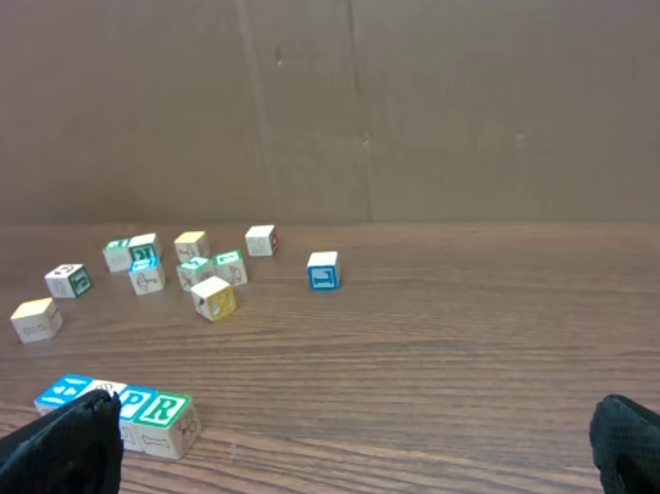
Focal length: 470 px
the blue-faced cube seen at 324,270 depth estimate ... 48.9 centimetres
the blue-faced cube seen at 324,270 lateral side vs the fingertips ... Left
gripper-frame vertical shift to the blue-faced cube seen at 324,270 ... Down by 15.5 centimetres
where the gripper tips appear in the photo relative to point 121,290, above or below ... Below
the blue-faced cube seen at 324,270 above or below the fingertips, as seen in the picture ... Above
